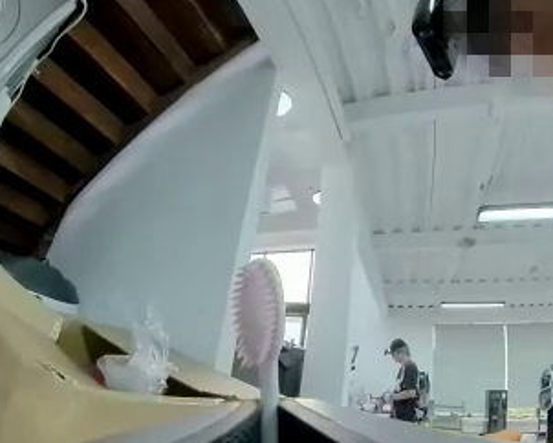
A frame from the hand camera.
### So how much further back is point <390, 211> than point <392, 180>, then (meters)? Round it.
0.4

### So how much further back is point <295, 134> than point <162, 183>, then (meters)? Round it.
0.8

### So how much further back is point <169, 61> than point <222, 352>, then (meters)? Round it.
0.6

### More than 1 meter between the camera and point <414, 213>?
yep

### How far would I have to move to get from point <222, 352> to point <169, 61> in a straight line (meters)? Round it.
1.5

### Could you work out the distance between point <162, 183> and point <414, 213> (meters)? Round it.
2.7

